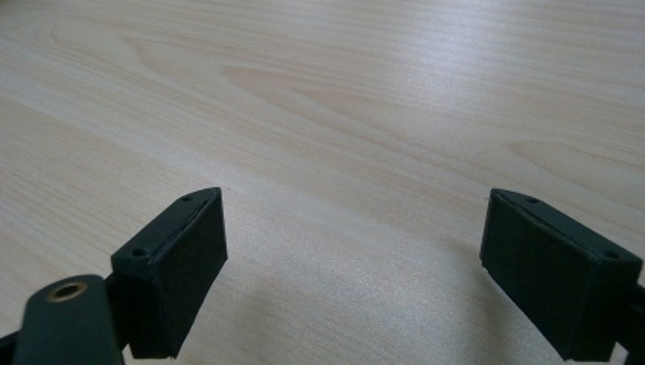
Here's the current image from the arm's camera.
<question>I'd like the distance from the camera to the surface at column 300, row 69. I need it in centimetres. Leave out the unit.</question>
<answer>17.3</answer>
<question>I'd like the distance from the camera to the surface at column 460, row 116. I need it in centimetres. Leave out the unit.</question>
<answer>14.3</answer>
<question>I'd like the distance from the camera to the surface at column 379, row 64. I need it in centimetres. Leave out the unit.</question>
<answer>16.8</answer>
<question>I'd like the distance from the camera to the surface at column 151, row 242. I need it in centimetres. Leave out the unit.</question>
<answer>6.5</answer>
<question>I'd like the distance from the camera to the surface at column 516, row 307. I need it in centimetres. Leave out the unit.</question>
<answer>9.9</answer>
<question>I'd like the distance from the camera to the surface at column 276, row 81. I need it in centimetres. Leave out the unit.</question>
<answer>17.0</answer>
